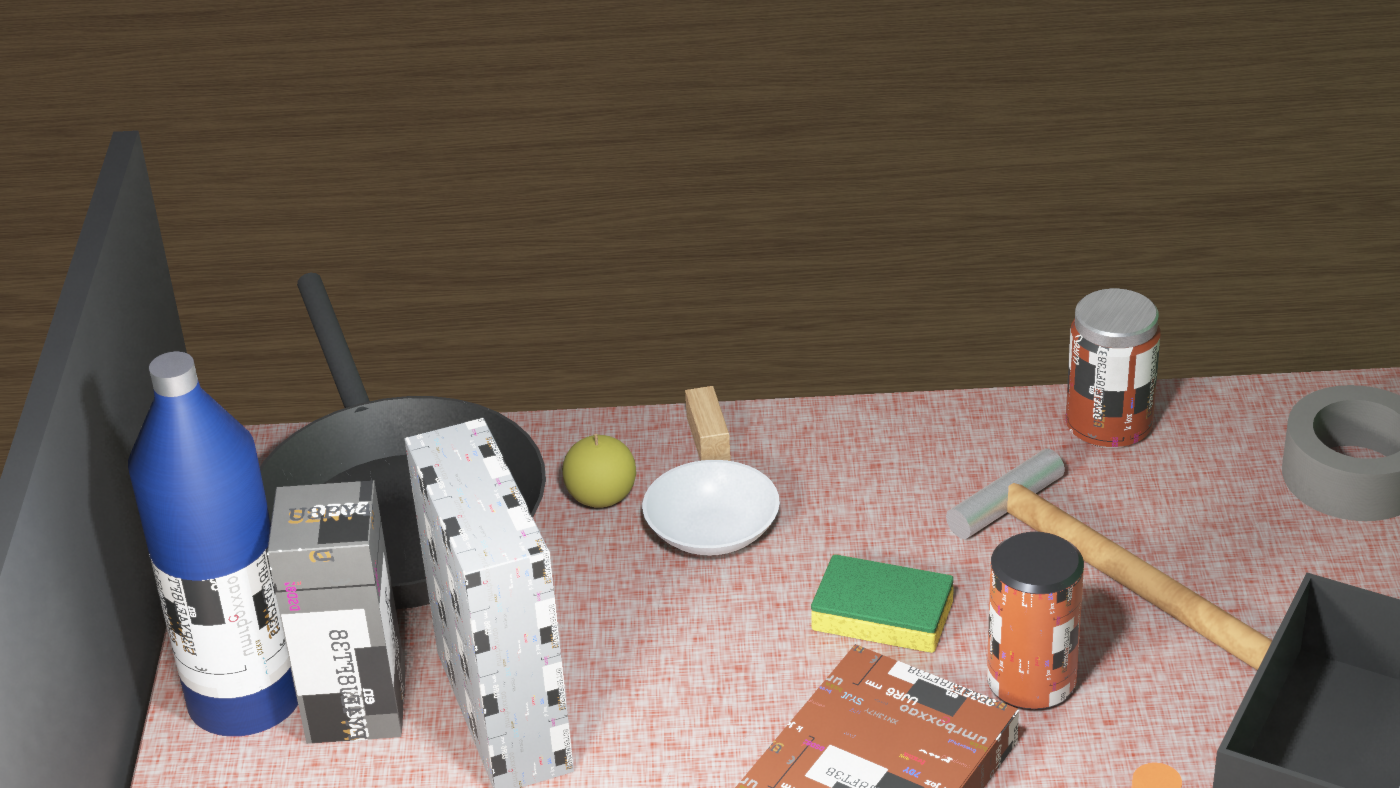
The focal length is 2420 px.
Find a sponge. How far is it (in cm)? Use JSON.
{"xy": [882, 603], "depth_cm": 183.6}
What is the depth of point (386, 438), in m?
2.040
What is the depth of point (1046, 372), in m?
3.371
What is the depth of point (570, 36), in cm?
419.2
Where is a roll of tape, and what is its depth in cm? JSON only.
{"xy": [1335, 471], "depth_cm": 190.5}
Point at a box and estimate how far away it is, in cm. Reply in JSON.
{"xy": [491, 603], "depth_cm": 162.8}
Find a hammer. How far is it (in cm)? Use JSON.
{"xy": [1101, 553], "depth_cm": 187.6}
